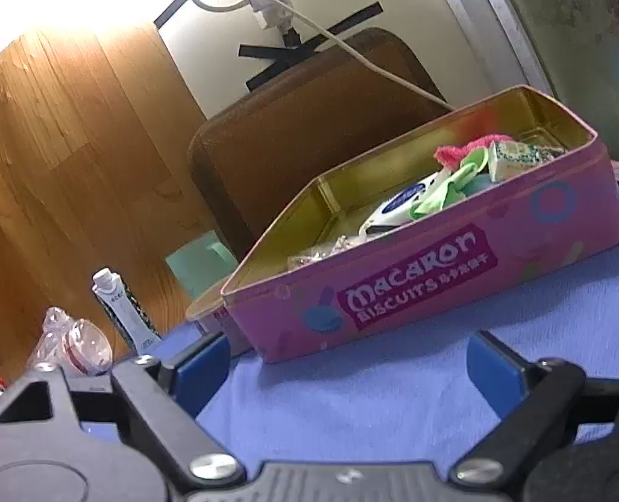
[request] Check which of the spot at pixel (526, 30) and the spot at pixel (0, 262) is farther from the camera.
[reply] The spot at pixel (0, 262)
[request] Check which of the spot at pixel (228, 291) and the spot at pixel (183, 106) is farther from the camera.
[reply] The spot at pixel (183, 106)
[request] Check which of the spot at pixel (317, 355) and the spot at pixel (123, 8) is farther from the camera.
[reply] The spot at pixel (123, 8)
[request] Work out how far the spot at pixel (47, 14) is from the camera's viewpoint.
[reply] About 55.8 centimeters
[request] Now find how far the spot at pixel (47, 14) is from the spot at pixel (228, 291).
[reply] About 57.9 centimeters
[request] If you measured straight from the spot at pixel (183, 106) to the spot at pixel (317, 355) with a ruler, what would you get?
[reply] About 45.2 centimeters
